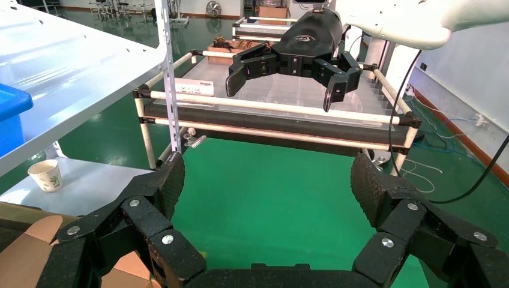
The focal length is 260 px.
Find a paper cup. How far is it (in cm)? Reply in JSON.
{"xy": [43, 171], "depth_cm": 76.4}
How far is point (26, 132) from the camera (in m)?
0.335
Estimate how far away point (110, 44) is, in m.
0.633
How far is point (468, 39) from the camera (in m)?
2.448
